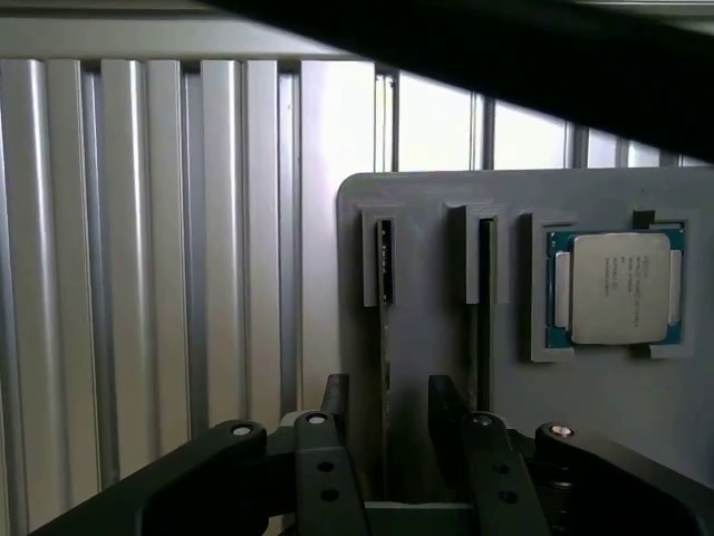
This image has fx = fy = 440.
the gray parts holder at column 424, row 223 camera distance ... 177 mm
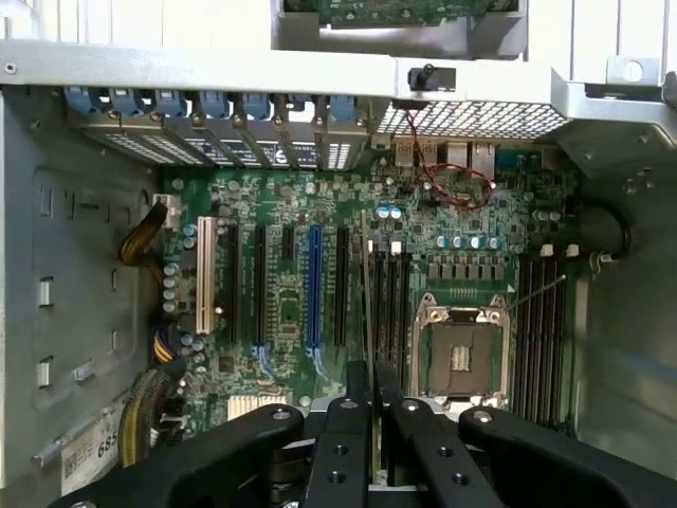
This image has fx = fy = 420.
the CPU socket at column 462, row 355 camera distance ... 329 mm
